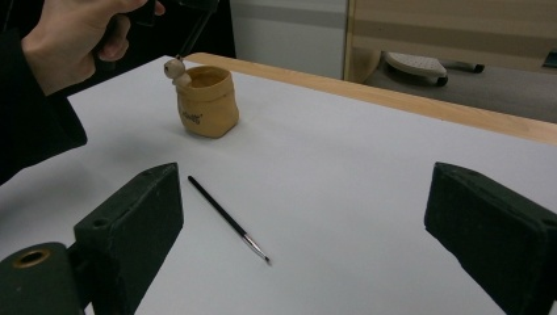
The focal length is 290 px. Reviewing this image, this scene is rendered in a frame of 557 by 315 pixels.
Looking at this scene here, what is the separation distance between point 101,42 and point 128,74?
1.163 feet

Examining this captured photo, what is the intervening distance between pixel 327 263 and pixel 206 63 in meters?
0.567

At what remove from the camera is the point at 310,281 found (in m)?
0.229

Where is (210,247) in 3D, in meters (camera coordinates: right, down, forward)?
(-0.061, 0.082, 0.260)

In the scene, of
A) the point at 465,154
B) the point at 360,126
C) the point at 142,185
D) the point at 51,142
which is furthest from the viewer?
the point at 360,126

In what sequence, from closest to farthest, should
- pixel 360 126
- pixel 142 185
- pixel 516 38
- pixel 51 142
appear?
1. pixel 142 185
2. pixel 51 142
3. pixel 360 126
4. pixel 516 38

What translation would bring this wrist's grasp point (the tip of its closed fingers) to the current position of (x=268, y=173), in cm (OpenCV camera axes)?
(-1.9, 1.3, 22.0)

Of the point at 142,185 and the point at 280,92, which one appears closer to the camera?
the point at 142,185

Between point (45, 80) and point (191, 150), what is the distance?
0.165 meters

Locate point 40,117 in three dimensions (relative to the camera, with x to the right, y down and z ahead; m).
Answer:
(-0.223, -0.037, 0.265)

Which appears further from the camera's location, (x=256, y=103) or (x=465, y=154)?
(x=256, y=103)

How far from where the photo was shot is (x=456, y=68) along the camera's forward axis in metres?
1.902

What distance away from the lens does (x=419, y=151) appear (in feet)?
1.133

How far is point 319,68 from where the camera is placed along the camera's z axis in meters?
1.622

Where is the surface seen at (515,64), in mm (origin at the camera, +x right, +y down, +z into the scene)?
(961, -374, 1146)

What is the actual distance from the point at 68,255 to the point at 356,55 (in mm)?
1713

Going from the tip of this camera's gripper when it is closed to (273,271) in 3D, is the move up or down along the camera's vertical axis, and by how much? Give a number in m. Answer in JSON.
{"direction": "down", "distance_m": 0.088}

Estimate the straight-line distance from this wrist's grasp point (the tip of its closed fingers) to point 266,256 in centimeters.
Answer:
15.8

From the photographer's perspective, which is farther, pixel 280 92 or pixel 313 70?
pixel 313 70

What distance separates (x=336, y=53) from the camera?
1519 mm

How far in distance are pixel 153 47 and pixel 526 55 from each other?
162.3cm

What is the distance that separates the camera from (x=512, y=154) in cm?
33.0

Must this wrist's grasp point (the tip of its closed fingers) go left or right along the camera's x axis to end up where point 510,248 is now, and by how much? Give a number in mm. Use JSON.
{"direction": "right", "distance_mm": 43}

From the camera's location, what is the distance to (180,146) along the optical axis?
0.385 meters

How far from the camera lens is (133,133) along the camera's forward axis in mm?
420

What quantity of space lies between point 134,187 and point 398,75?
2082 mm

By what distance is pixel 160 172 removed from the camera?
0.283 feet
